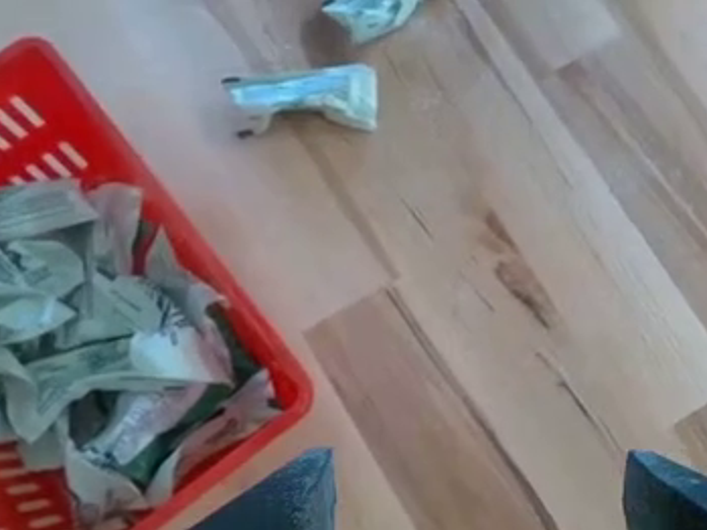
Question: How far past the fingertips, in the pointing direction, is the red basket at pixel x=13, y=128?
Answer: around 5.5 in

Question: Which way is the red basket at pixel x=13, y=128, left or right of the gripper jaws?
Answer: left

